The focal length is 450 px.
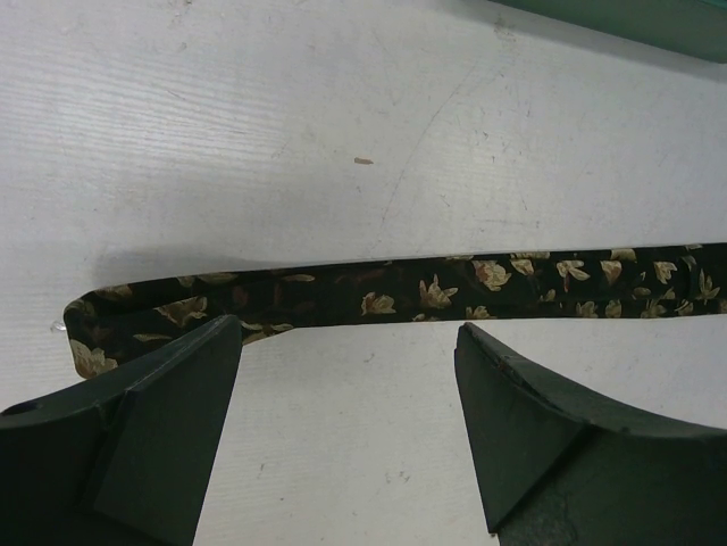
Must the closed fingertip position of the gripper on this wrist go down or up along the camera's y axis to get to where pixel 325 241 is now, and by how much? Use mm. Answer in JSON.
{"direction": "up", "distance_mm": 40}

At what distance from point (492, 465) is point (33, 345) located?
0.791 ft

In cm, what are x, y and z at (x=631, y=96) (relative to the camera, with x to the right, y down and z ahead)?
(20.7, -14.0, 34.0)

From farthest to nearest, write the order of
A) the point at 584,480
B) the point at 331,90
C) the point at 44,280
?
the point at 331,90, the point at 44,280, the point at 584,480

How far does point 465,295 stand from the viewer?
1.014 feet

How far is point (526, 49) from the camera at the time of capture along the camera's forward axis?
11.78 inches

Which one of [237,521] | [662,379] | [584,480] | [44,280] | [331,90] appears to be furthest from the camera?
[662,379]

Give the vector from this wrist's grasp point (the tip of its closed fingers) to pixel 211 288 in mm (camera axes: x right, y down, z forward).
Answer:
(-78, -11, 99)

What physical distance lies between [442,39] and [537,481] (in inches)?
10.71

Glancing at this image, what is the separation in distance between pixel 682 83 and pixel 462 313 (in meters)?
0.262

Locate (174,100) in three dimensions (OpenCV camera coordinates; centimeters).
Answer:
(-9.8, -9.3, 23.3)

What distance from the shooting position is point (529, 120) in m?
0.312

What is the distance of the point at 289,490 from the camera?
308mm

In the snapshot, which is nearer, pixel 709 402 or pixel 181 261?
pixel 181 261

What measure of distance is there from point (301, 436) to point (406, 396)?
0.079 metres

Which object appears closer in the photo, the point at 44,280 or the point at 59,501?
the point at 59,501

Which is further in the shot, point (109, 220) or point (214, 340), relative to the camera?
point (109, 220)

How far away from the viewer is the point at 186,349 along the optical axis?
11.0 cm

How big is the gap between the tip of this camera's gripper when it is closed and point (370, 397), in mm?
179

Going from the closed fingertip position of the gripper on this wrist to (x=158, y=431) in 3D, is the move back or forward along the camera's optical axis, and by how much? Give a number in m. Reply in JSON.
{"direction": "back", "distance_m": 0.057}

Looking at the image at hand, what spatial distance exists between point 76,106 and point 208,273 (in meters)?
0.105

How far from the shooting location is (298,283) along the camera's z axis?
26.1 cm

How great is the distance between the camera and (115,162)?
22.9 centimetres

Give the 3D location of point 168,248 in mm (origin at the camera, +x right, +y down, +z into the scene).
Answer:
(-107, -16, 247)

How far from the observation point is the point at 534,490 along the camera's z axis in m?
0.080

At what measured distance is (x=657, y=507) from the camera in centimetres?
5.2

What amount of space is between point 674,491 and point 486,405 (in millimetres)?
61
